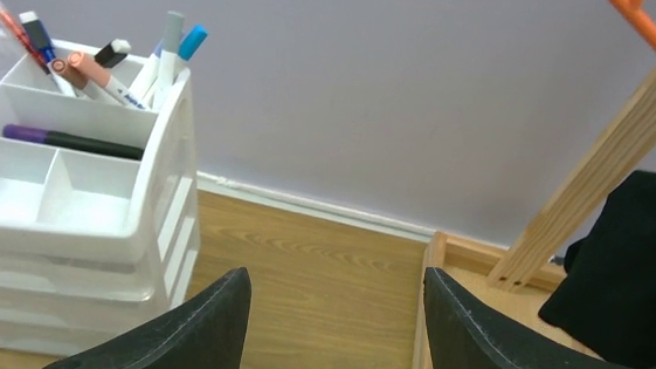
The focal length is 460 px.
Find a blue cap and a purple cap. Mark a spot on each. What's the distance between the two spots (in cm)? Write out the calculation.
Blue cap: at (188, 46), depth ≈ 38.7 cm
Purple cap: at (12, 131), depth ≈ 36.8 cm
Offset across the image ≈ 15.7 cm
Depth offset = 38.7 - 36.8 = 1.9 cm
Straight-line distance = sqrt(offset across the image^2 + depth offset^2) = sqrt(15.7^2 + 1.9^2) = 15.8 cm
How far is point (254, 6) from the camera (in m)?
0.501
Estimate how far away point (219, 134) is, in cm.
63.5
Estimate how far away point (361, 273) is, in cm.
63.3
